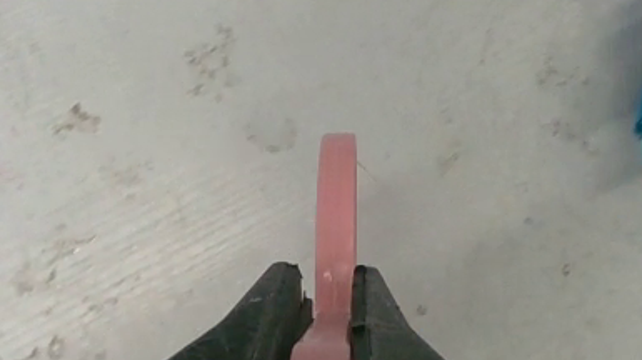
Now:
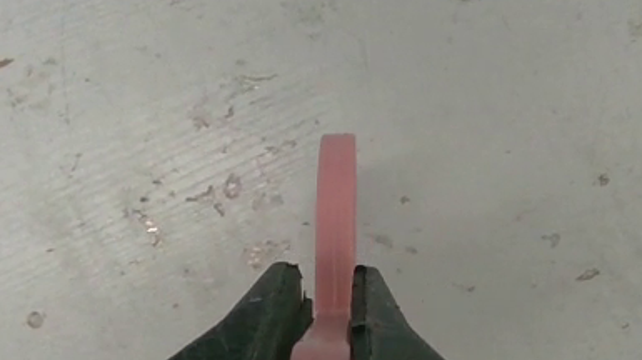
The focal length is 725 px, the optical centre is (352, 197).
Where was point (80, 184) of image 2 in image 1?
out of view
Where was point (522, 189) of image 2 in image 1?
hidden
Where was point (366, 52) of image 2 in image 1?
[182, 207]
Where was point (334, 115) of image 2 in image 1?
[154, 270]
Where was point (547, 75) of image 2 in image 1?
[360, 215]
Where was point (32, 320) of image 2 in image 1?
out of view
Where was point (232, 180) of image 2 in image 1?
[56, 341]
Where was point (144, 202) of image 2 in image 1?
out of view
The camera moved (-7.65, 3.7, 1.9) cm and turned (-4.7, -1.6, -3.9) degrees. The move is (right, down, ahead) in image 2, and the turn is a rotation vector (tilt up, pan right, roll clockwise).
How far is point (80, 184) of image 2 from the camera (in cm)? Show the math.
Match in image 1: out of view, so can't triangulate
Depth by eye ~ 30.9 cm
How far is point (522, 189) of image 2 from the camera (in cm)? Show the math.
Match in image 1: hidden, so can't triangulate
Depth by eye ~ 33.1 cm
